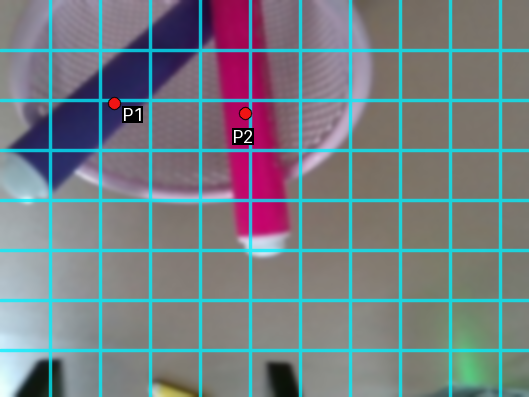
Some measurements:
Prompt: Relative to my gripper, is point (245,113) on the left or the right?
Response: That's right.

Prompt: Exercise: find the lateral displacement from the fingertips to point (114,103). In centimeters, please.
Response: Approximately 1.2 centimetres to the left.

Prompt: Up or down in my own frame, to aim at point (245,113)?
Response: Up, toward point (245,113).

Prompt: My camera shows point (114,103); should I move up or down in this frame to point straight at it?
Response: Camera frame says up.

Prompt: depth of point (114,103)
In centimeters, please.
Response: I'd estimate 14.0 centimetres.

